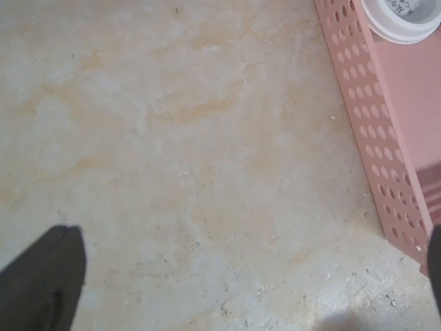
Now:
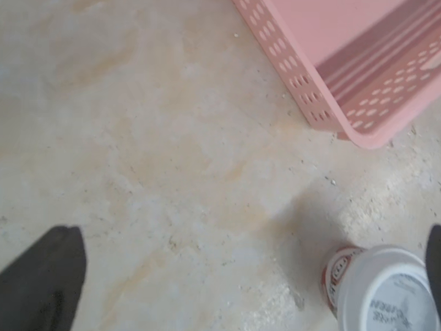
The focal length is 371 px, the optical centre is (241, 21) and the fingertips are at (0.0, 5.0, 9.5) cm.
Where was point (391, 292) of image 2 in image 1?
out of view
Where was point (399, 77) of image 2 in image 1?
out of view
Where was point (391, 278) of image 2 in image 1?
out of view
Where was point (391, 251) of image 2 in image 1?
out of view
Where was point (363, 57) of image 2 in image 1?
out of view
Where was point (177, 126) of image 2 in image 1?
[256, 191]
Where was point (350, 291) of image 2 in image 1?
out of view
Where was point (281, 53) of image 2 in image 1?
[383, 160]
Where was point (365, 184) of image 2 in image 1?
[423, 318]
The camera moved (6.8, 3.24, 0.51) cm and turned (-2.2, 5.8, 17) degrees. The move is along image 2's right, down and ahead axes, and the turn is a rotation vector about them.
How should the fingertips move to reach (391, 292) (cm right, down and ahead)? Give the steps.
Same point in image 1: out of view, so can't triangulate
Estimated depth ~ 22.7 cm
Right of the camera ~ 9.1 cm
Down from the camera ~ 15.5 cm
From the fingertips = (right, down, depth) - fingertips = (9.1, 15.5, 22.7) - (0.0, 5.0, 9.5) = (9.1, 10.5, 13.2) cm
Between the fingers? no
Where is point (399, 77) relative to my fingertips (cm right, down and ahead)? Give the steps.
Same point in image 1: out of view, so can't triangulate
Estimated depth ~ 30.7 cm
Right of the camera ~ 13.0 cm
Down from the camera ~ 4.3 cm
From the fingertips = (right, down, depth) - fingertips = (13.0, 4.3, 30.7) - (0.0, 5.0, 9.5) = (13.0, -0.7, 21.2) cm
Between the fingers? no
